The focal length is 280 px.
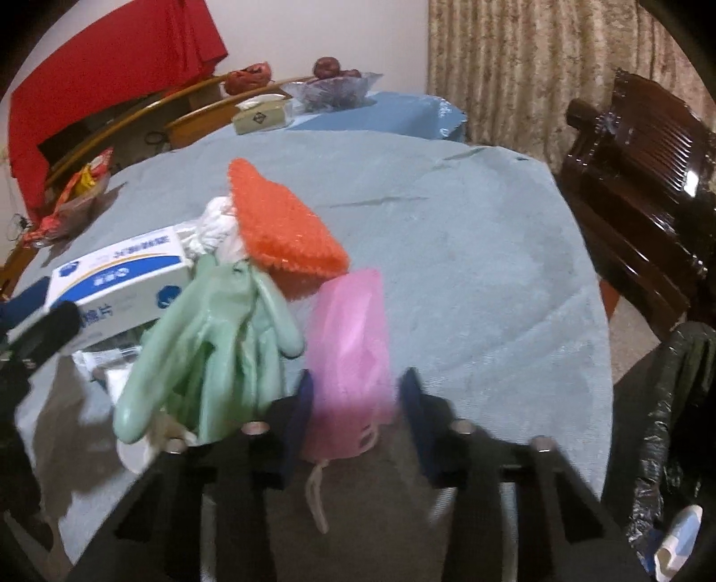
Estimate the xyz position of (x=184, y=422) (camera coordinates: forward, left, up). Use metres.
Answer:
(0.095, 0.076, -0.051)

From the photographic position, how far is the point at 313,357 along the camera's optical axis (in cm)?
12.6

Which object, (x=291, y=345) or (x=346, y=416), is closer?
(x=346, y=416)

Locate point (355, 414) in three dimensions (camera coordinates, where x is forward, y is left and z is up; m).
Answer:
(0.104, 0.001, -0.043)

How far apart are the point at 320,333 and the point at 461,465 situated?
88mm

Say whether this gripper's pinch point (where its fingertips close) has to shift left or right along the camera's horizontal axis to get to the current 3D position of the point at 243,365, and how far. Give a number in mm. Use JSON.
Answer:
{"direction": "left", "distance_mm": 51}

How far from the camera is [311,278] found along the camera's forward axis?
15.3 centimetres

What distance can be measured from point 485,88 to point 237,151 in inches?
81.14

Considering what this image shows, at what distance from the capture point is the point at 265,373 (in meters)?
0.118

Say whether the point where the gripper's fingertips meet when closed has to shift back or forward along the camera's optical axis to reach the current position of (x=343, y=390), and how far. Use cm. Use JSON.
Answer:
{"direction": "back", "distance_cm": 2.3}

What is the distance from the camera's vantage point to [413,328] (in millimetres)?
142

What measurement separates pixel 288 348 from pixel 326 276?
4.6 centimetres

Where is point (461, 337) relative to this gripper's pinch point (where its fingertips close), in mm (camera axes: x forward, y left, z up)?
(6, -52, 20)

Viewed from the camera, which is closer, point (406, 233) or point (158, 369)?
point (158, 369)

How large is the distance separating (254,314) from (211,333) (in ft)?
0.081

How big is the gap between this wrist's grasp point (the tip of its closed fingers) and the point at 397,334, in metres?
0.031

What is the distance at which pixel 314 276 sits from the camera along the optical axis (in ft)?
0.500

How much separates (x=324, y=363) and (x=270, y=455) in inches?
2.02

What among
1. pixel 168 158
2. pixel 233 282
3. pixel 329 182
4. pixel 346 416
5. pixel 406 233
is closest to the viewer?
pixel 346 416

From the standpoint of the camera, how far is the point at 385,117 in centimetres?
47.1

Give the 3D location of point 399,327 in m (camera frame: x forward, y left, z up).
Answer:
(0.143, -0.022, -0.012)

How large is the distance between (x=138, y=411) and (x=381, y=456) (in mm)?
95

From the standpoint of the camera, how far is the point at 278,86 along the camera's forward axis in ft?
3.182

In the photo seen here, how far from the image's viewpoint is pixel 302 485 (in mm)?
96

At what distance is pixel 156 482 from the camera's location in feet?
0.152

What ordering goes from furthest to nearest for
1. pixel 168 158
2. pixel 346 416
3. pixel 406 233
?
pixel 168 158
pixel 406 233
pixel 346 416
